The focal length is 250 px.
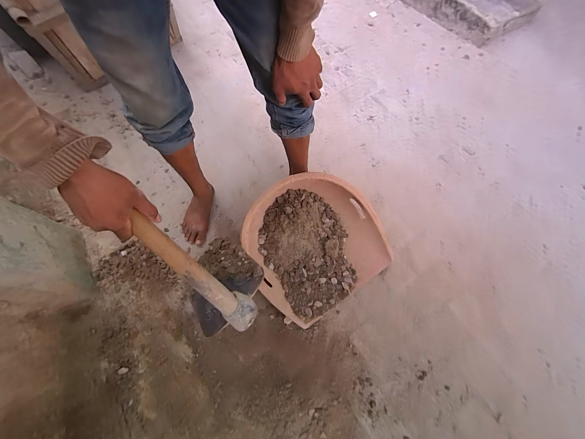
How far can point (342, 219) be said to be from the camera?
868mm

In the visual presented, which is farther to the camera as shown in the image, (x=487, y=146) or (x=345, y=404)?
(x=487, y=146)

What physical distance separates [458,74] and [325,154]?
80.3cm

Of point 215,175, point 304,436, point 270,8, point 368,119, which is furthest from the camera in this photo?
point 368,119

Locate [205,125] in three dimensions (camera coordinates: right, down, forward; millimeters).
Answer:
(-383, -414, 1088)

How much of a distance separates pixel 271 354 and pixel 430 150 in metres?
0.99

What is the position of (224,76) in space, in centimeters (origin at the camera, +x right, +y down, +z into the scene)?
(-34.7, -72.6, 125.0)

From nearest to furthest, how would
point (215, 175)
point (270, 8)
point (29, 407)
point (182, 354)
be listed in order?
1. point (270, 8)
2. point (29, 407)
3. point (182, 354)
4. point (215, 175)

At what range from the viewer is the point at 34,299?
0.61 metres

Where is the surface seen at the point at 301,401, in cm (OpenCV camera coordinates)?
(2.7, 51.7, 70.1)

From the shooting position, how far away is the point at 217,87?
122.0cm

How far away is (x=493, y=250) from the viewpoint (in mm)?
859

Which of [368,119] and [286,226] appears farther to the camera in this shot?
[368,119]

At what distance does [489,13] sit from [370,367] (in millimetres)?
1577

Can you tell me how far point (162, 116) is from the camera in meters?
0.55

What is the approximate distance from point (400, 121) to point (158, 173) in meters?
1.07

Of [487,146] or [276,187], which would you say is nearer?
[276,187]

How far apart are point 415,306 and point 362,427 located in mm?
375

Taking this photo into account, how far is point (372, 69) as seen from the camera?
49.89 inches

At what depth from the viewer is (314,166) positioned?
1002 millimetres

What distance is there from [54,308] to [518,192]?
1.59 metres

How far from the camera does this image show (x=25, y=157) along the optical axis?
0.29 m

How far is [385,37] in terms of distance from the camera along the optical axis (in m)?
1.34
